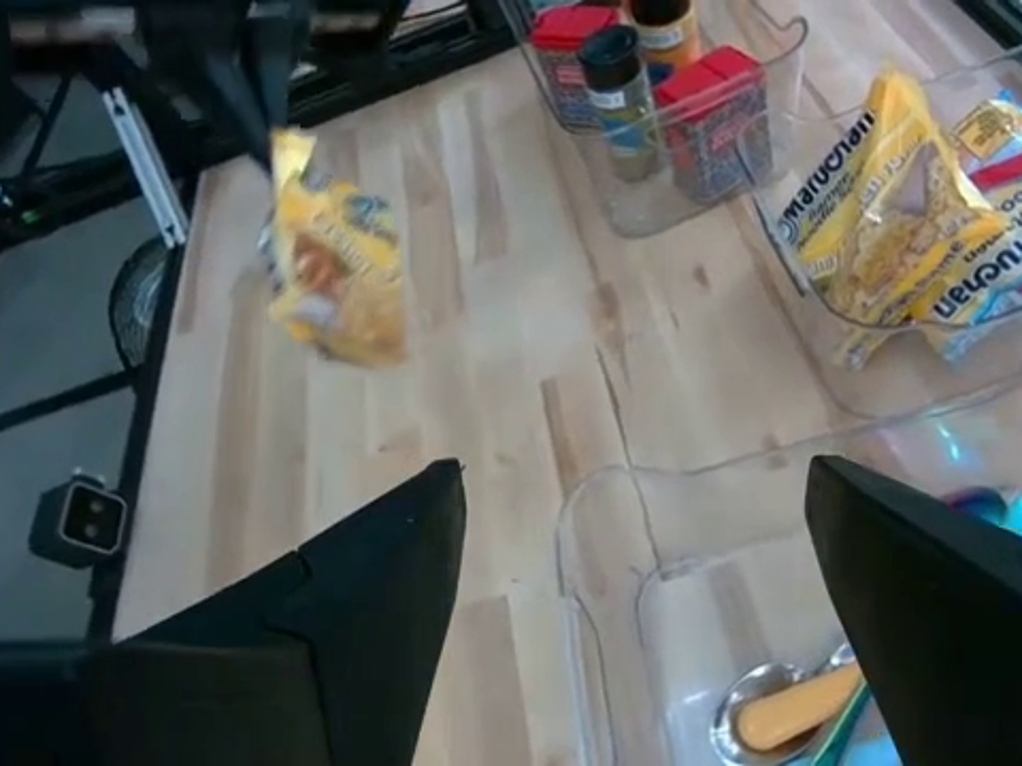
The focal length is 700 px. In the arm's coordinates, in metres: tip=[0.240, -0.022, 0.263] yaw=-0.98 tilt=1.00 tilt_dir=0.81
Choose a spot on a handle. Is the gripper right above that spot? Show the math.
Handle: at (786, 713)
Where the gripper would land: (787, 728)
Gap right in the picture ~ 0.001 m
Gap up in the picture ~ 0.007 m
Picture right, in the arm's axes = (cos(yaw), sin(yaw)) = (cos(-0.98), sin(-0.98)) = (0.557, -0.830)
Picture up, in the arm's axes = (-sin(yaw), cos(yaw)) = (0.830, 0.557)
Move = gap right * picture right + gap up * picture up = 0.001 * (0.557, -0.830) + 0.007 * (0.830, 0.557) = (0.006, 0.003) m
Goal = tip + move = (0.240, -0.022) + (0.006, 0.003) = (0.246, -0.019) m
Length of the move = sqrt(0.006**2 + 0.003**2) = 0.007 m
Lined up (within 0.02 m)? 0.007 < 0.02, so yes
